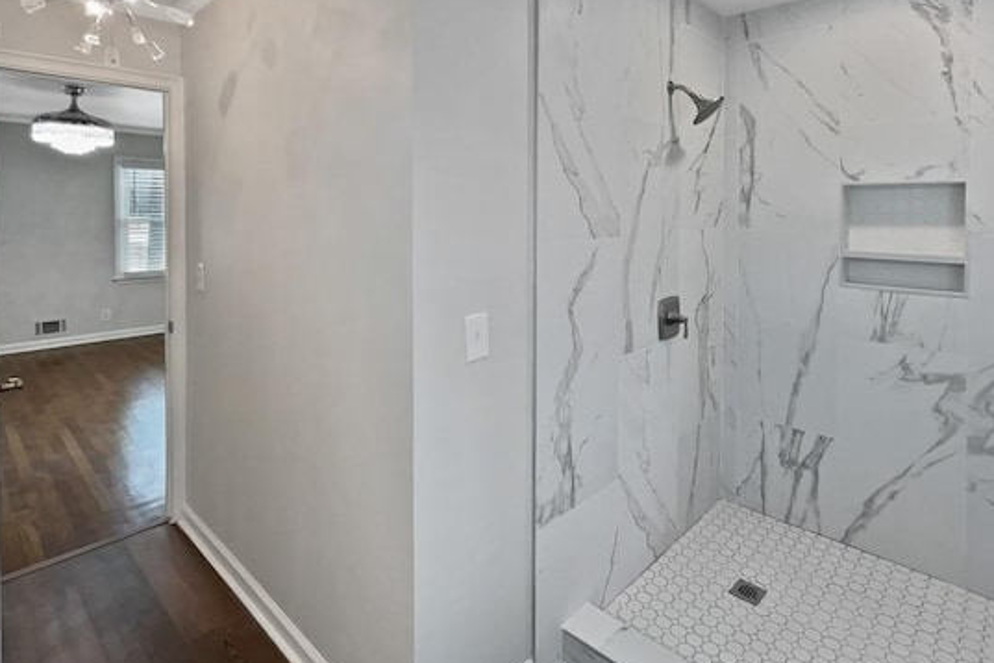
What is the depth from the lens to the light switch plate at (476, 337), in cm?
161.7
